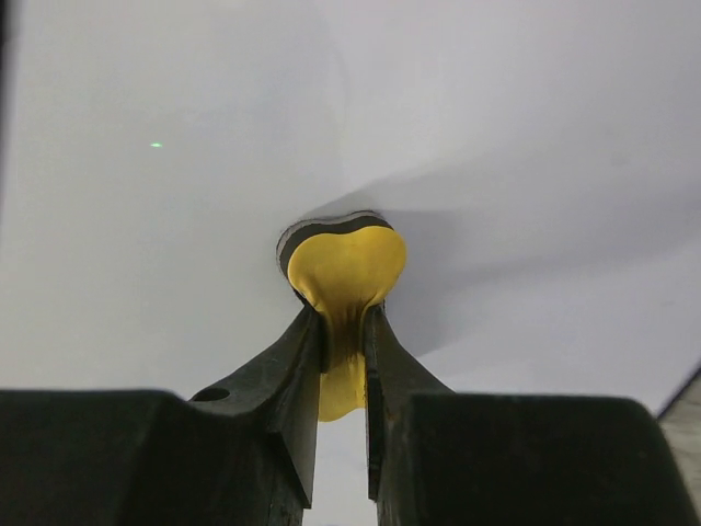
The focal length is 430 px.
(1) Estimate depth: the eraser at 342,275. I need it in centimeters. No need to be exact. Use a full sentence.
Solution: Seen from the camera, the eraser at 342,275 lies at a depth of 13 cm.
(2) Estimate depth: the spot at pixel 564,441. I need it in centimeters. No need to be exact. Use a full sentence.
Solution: Seen from the camera, the spot at pixel 564,441 lies at a depth of 3 cm.
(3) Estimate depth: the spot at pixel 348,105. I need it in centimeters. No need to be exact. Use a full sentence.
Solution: Seen from the camera, the spot at pixel 348,105 lies at a depth of 14 cm.
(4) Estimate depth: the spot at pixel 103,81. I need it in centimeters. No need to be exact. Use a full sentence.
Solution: Seen from the camera, the spot at pixel 103,81 lies at a depth of 13 cm.
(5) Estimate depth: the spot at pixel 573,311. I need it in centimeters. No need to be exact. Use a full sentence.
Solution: Seen from the camera, the spot at pixel 573,311 lies at a depth of 19 cm.
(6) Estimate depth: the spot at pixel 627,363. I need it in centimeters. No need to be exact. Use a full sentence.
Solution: Seen from the camera, the spot at pixel 627,363 lies at a depth of 21 cm.
